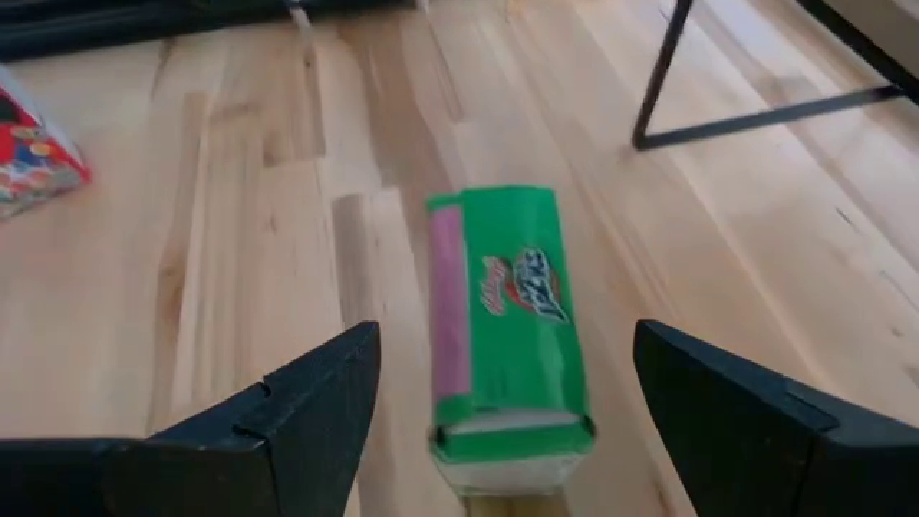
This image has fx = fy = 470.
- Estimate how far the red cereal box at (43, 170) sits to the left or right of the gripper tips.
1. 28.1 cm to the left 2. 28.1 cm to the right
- 1
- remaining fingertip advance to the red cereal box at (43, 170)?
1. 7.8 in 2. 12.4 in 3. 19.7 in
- 1
